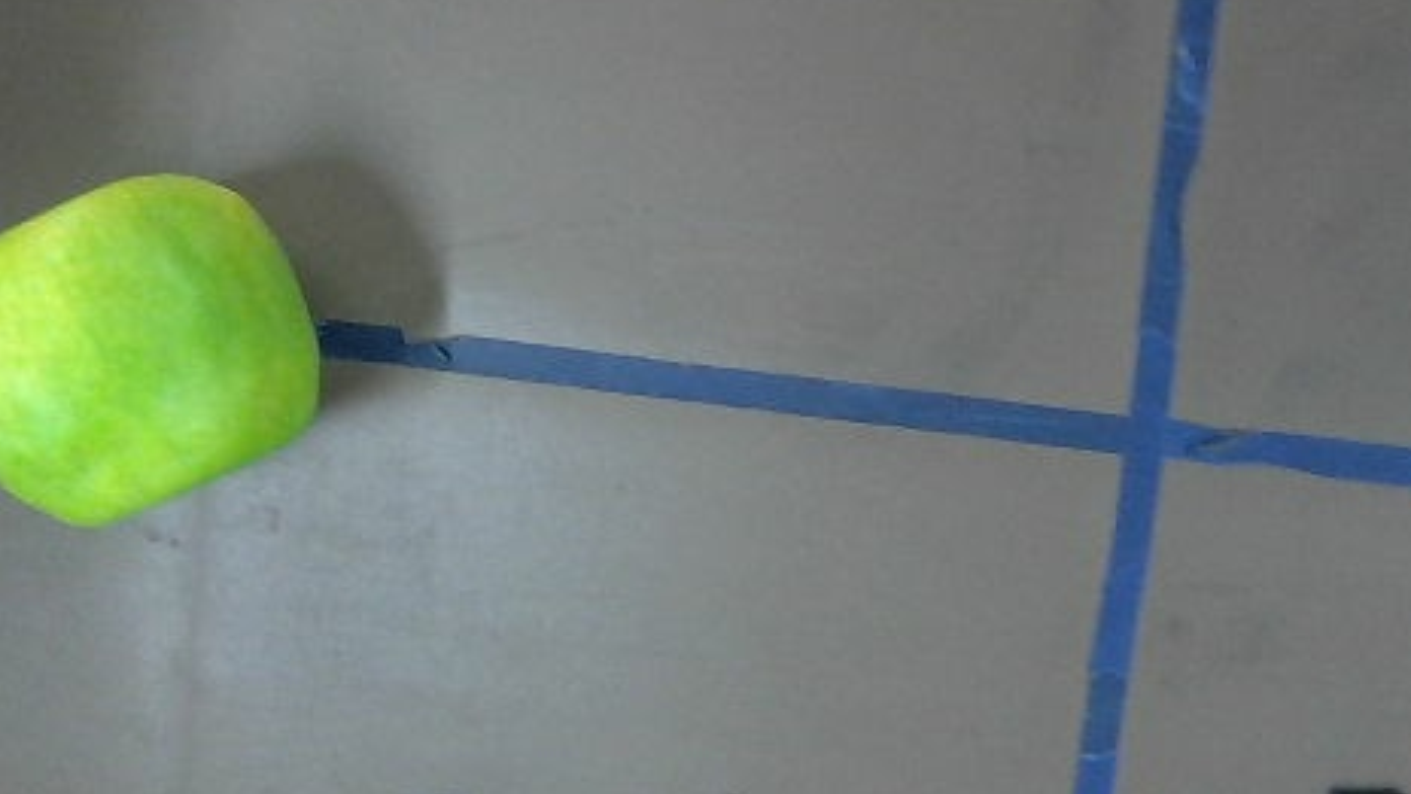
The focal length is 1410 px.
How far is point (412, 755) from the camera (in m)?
0.375
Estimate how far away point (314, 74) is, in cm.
35.4
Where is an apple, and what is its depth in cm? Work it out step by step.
Position in the image: (117, 351)
Edges: (55, 207), (181, 490)
Apparent size = √((181 - 55)² + (490 - 207)²) = 310 px
Real size ≈ 6.8 cm
Distance = focal length × real size / apparent size = 1410 × 6.8 / 310 = 30.9 cm
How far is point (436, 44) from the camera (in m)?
0.351
